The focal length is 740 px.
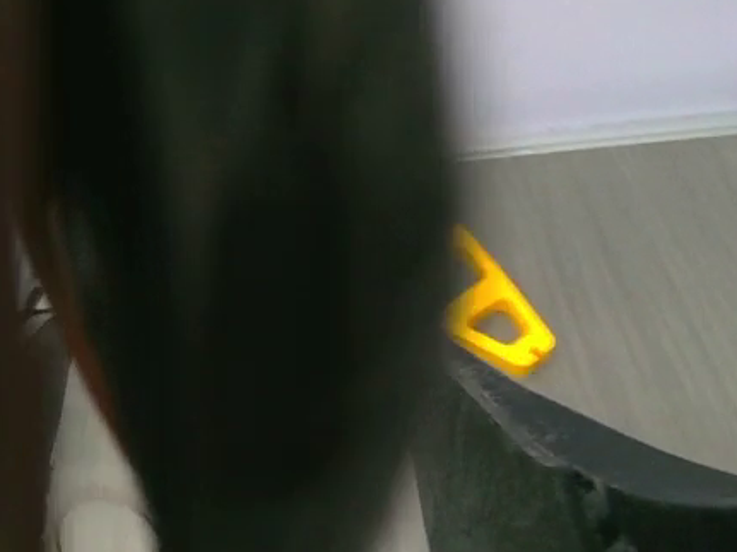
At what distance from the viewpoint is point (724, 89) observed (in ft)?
2.456

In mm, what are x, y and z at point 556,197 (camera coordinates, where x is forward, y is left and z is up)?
(644, -152, 66)

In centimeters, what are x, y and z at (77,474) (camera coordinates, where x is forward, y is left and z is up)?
(48.8, 20.0, -13.7)

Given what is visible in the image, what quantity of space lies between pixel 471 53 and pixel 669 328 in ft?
0.956

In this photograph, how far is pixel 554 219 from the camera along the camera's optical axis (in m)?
0.630

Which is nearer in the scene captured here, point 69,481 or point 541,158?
point 69,481

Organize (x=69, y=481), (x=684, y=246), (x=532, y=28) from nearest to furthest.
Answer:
(x=69, y=481) → (x=684, y=246) → (x=532, y=28)

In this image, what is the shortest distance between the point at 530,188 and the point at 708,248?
13.8 cm

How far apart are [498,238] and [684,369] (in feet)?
0.530

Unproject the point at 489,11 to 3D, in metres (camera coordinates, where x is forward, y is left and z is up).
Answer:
(0.652, -0.101, 0.228)

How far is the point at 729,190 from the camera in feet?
2.127

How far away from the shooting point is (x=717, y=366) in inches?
21.51

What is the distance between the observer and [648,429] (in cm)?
51.7

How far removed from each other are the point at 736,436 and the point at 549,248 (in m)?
0.180

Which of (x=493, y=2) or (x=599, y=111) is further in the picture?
(x=599, y=111)

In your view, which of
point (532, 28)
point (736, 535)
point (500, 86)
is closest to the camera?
point (736, 535)

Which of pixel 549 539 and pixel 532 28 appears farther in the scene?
pixel 532 28

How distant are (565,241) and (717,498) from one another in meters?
0.563

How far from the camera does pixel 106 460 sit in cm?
49.6

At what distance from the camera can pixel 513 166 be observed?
0.668 m

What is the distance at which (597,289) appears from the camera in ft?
1.924

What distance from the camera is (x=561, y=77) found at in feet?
2.344

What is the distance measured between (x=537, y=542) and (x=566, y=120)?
2.313 ft
